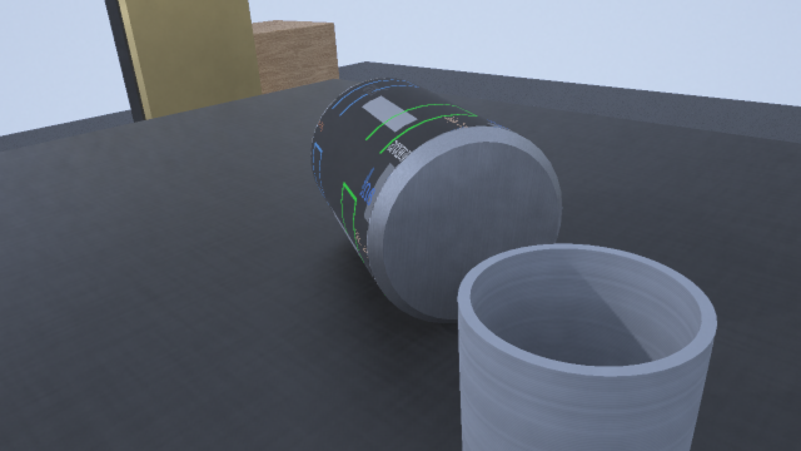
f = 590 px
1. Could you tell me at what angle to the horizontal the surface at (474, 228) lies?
About 90 degrees
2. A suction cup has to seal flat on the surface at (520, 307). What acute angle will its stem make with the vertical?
About 89 degrees
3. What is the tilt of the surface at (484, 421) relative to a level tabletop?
About 89 degrees
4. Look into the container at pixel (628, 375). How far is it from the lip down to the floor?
About 1.9 inches
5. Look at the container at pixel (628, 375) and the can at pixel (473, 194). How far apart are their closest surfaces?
About 1.6 inches
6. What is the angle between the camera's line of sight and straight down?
About 66 degrees
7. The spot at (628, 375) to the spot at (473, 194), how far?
About 3.8 inches
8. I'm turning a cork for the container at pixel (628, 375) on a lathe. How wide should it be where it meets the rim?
About 2.0 inches
